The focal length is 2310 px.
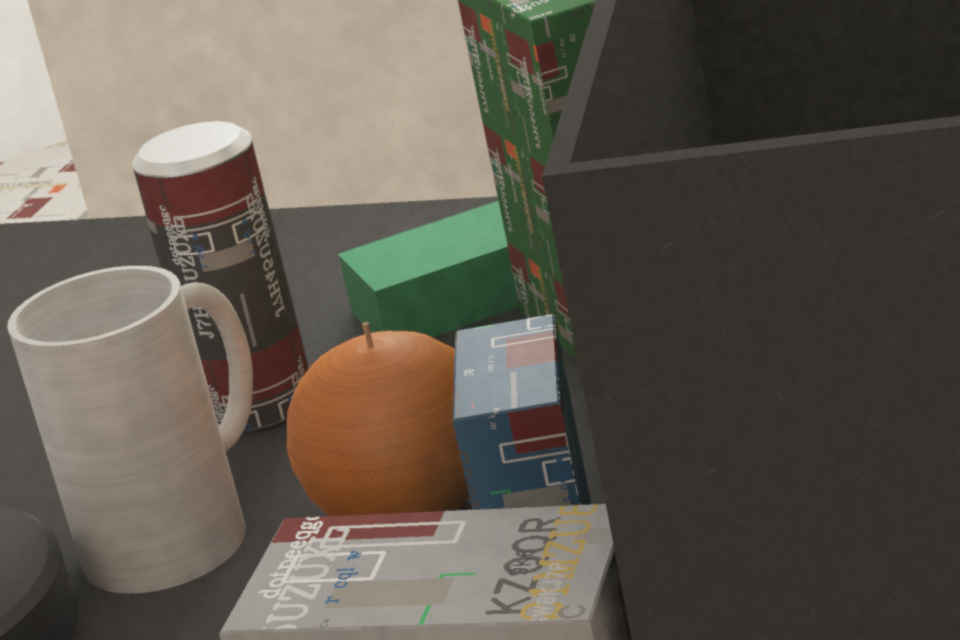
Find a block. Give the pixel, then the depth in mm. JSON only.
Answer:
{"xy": [433, 275], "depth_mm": 1086}

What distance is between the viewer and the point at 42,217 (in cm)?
349.1

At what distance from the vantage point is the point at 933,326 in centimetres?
66.3

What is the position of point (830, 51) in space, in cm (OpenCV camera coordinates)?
(15.5, -11.8, 102.0)

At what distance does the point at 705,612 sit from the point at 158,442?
0.908 feet

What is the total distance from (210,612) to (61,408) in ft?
0.325

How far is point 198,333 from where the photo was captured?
1019mm

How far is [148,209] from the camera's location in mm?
1002

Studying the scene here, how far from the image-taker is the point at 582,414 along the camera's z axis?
3.274 ft

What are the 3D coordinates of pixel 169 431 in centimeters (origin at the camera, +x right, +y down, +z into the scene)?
(-12.2, 4.4, 91.0)

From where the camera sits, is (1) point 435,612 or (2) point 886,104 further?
(2) point 886,104

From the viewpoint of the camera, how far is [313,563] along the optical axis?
0.777 meters

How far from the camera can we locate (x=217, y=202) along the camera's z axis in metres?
0.990

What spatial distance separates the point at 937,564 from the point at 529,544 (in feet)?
0.450

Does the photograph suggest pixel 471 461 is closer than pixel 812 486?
No

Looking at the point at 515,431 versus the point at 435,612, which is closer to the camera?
the point at 435,612

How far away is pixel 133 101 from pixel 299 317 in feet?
1.493

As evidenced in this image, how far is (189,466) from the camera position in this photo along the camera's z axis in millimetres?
920
